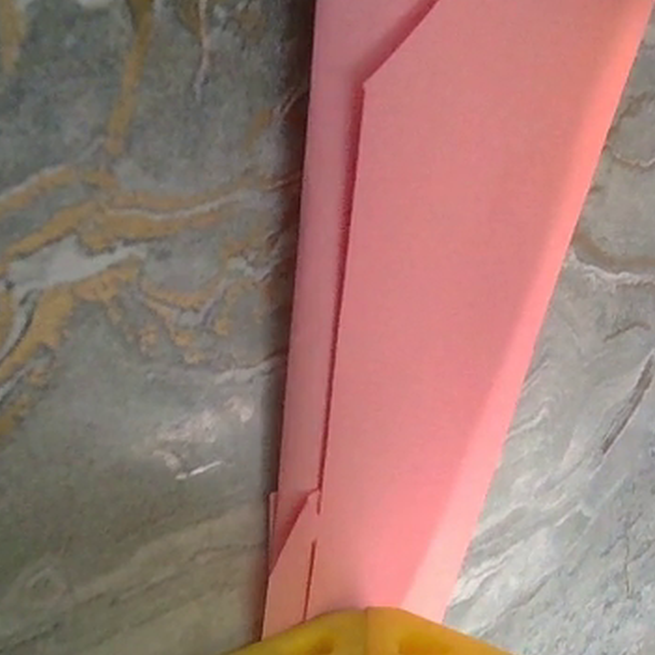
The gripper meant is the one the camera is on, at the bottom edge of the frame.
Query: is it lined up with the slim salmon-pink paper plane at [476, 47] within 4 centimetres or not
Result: no
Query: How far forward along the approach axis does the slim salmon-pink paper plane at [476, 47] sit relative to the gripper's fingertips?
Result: 0.6 inches
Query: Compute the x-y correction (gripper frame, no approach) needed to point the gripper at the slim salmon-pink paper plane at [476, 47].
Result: right 0.5 inches; up 2.7 inches
